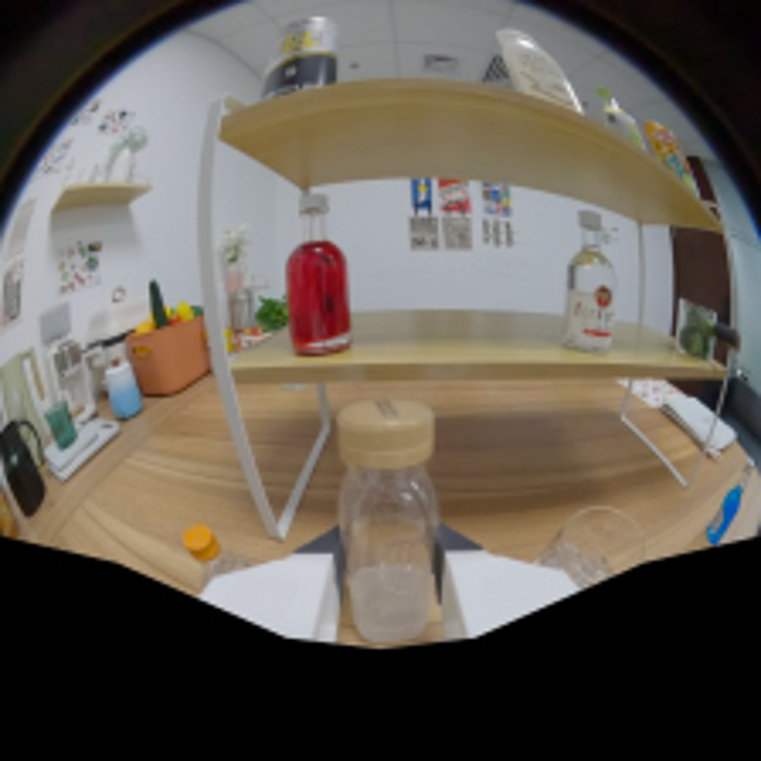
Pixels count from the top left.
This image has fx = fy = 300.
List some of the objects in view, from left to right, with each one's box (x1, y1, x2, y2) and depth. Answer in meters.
orange basket: [126, 316, 211, 397]; 0.526 m
bottle with orange cap: [183, 523, 251, 591]; 0.109 m
green potted plant: [255, 296, 289, 333]; 1.274 m
red liquid bottle: [285, 194, 350, 357]; 0.156 m
clear glass liquor bottle: [564, 211, 615, 353]; 0.152 m

